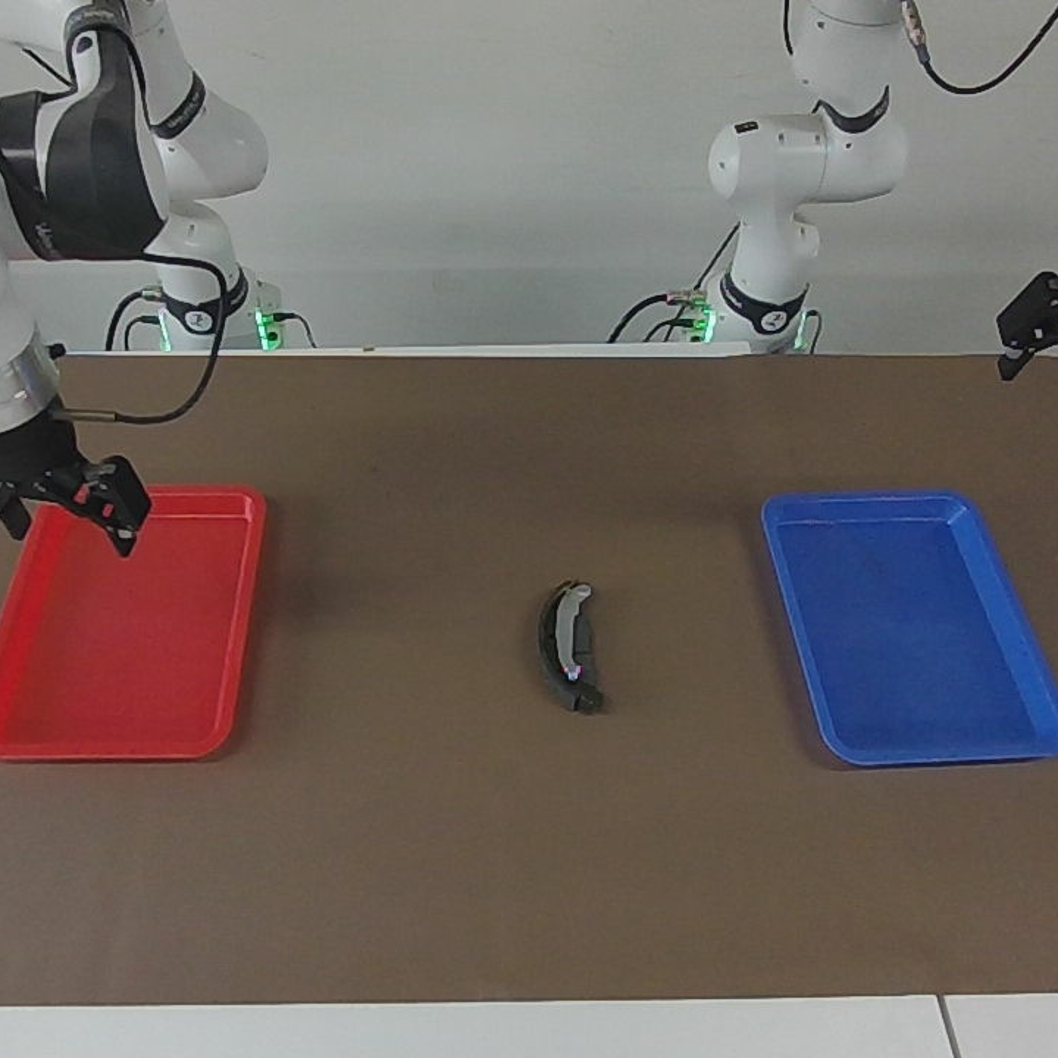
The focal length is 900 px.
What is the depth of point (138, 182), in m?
0.565
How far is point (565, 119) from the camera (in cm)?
163.1
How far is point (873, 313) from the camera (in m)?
2.042
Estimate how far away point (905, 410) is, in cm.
120.2
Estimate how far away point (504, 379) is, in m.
1.219
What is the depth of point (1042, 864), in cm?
86.1
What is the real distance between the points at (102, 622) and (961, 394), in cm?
112.6
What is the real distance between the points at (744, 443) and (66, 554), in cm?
83.7
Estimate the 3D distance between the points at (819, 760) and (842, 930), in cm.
16.3
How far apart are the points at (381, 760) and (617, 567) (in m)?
0.348
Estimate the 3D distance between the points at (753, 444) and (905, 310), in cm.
113.1
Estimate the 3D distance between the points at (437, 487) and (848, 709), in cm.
52.9
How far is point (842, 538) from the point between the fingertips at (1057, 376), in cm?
34.5
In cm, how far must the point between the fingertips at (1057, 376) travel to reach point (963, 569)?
34.6
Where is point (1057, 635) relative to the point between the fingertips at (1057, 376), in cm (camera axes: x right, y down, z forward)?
15.4, 24.8, 24.4
